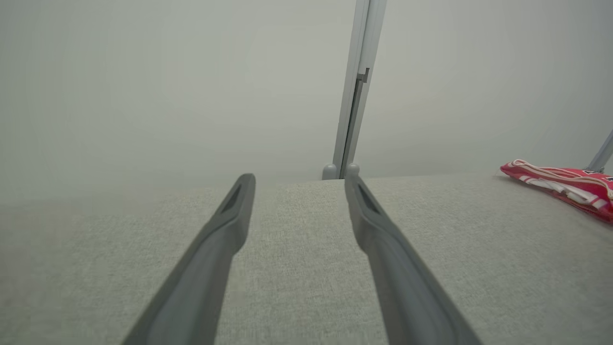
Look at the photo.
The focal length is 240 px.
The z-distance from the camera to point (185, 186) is 61.0 centimetres.
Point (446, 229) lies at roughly 26.7 centimetres from the camera.
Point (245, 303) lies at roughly 17.8 centimetres from the camera.
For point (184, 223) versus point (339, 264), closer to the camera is point (339, 264).
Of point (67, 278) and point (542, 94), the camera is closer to point (67, 278).
